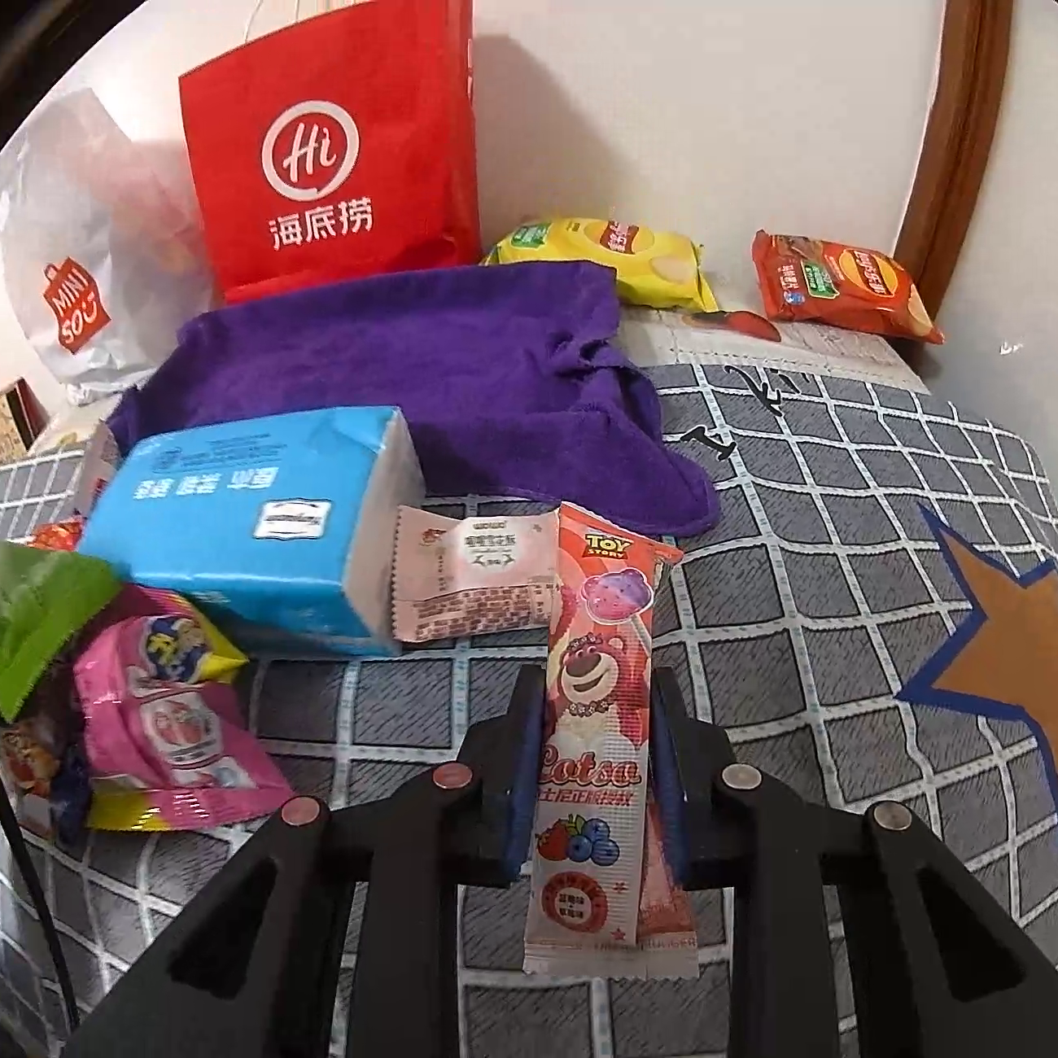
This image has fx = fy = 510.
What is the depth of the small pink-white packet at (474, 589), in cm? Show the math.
Real span ≈ 4.4 cm
Opposite edges: (474, 517), (474, 635)
Span in the image = 635 − 517 = 118 px
Depth = focal length × real span / span in the image = 510 × 4.4 / 118 = 19.0 cm
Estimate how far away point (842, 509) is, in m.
0.231
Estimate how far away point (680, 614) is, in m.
0.190
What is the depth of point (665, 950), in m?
0.079
